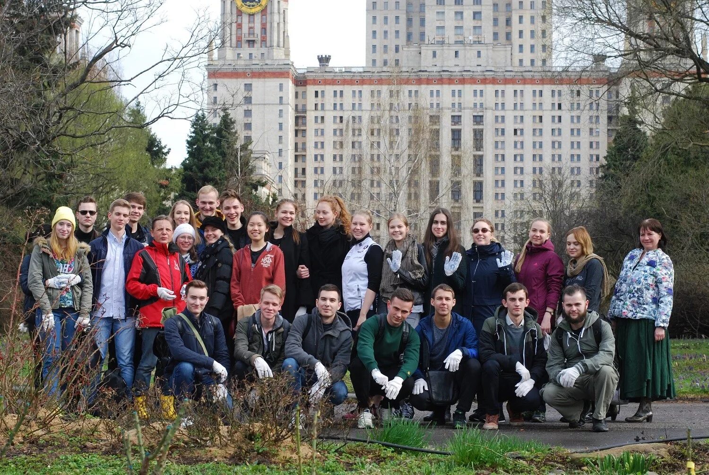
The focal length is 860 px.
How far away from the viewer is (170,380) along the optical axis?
307 inches

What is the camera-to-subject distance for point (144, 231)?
32.1 feet

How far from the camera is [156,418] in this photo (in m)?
6.01

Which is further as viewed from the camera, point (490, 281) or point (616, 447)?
point (490, 281)

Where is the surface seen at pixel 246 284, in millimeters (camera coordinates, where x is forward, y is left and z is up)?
(9031, 1135, -489)

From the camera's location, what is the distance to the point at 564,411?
8.04 metres

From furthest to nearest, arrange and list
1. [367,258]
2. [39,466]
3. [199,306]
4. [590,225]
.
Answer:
[590,225]
[367,258]
[199,306]
[39,466]

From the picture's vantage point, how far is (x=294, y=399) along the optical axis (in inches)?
234

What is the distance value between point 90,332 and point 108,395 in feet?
2.15

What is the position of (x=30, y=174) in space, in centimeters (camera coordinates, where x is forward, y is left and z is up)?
(1906, 720, 140)

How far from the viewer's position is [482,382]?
8.18 meters

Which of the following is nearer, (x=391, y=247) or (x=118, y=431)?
(x=118, y=431)

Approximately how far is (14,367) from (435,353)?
3975mm

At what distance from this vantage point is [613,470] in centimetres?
554

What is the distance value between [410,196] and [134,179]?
119 feet

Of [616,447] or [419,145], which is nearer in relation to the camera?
[616,447]

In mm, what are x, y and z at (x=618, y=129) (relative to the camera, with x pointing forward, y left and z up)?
(30266, -9297, 3787)

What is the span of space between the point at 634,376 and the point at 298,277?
12.1 ft

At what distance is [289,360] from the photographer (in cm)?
793

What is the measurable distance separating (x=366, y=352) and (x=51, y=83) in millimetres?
11220

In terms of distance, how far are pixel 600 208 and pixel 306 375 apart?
34415mm

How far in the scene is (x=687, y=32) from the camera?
1819 centimetres

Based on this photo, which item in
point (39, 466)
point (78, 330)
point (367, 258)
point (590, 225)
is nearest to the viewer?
point (39, 466)
